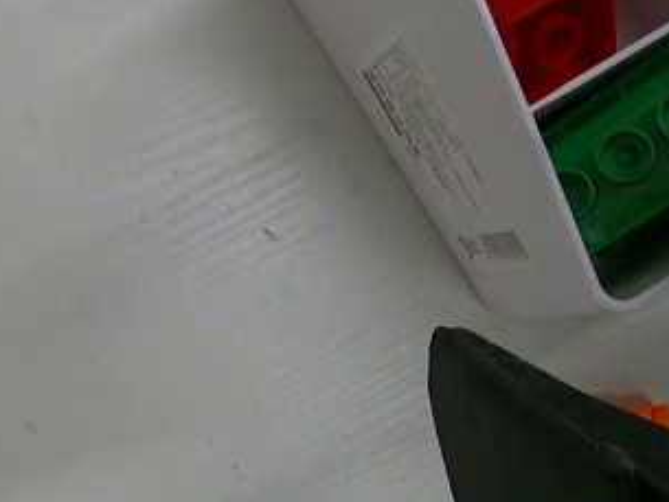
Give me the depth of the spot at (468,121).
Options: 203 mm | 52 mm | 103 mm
203 mm
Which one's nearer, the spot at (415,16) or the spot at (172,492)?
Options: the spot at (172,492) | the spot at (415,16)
the spot at (415,16)
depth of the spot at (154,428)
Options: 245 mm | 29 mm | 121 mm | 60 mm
245 mm
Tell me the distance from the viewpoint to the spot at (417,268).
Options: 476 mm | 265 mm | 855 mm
265 mm
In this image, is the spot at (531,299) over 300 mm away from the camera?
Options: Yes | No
No
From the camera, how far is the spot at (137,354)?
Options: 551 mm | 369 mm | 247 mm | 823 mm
247 mm
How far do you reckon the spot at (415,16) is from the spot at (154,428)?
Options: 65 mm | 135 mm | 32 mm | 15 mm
135 mm
